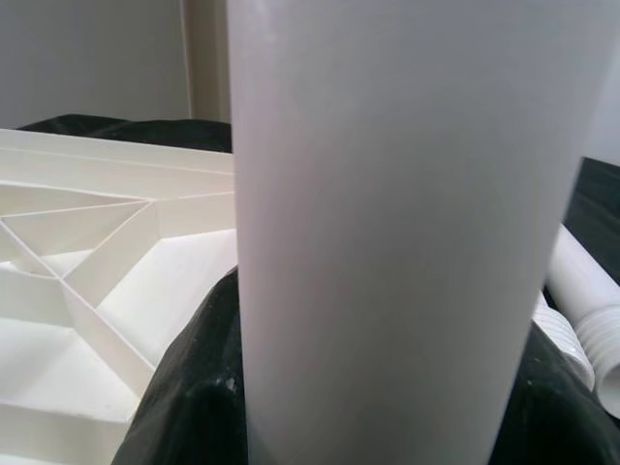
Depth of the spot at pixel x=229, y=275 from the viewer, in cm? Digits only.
7.6
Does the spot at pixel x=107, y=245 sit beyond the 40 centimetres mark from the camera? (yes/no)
no
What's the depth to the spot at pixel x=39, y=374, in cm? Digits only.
17.3
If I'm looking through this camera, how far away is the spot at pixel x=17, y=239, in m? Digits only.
0.244
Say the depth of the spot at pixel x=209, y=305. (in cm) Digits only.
6.8
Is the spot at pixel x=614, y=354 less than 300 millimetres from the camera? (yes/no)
yes
